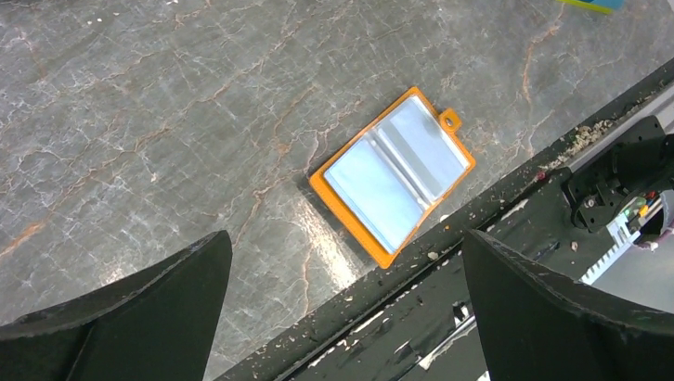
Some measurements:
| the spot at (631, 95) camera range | 52 cm |
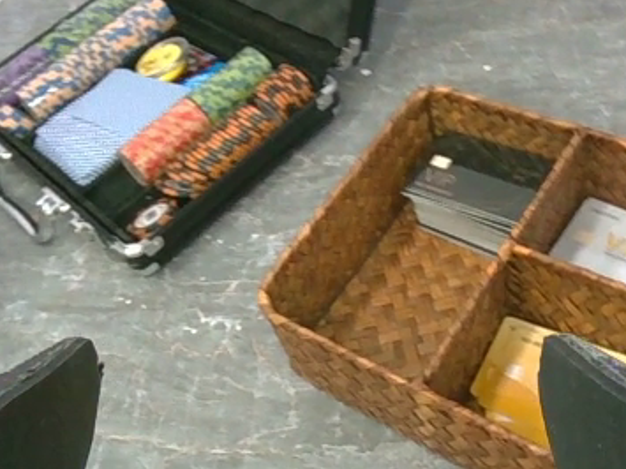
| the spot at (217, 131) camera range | 56 cm |
